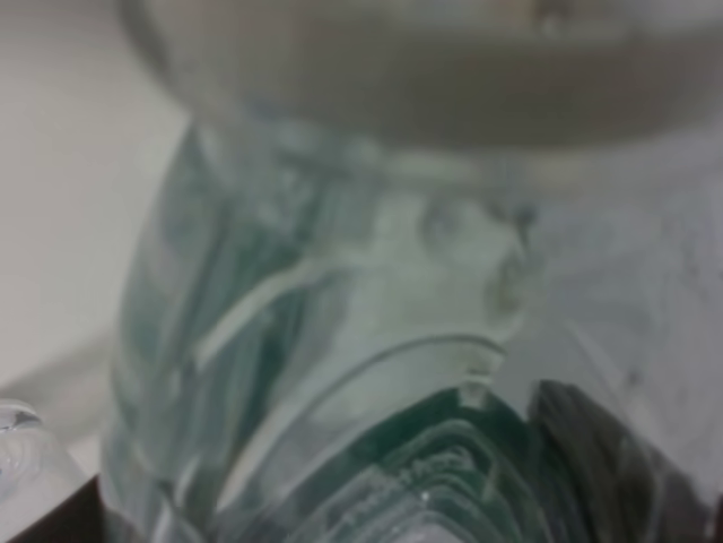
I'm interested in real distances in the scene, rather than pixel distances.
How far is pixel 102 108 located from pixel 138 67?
0.019 meters

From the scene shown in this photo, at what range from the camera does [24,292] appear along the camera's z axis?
9.64 inches

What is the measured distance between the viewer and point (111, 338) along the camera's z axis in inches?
11.44

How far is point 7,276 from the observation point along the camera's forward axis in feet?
0.772

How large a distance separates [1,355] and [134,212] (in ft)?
0.229

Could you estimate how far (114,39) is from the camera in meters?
0.220

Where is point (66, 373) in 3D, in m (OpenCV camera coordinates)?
(-0.120, 0.041, 0.281)

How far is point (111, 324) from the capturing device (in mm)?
286

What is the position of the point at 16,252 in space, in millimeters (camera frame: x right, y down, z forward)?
(-116, -7, 233)

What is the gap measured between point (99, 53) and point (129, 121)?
29 millimetres

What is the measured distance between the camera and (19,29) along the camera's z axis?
19.4 cm

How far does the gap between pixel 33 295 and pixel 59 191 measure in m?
0.041

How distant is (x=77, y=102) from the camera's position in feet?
0.724

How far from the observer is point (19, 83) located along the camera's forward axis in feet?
0.661

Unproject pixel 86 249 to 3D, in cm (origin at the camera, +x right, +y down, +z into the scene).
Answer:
(-10.3, -0.9, 25.8)

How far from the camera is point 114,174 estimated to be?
0.820 ft

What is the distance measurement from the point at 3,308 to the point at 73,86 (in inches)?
3.22
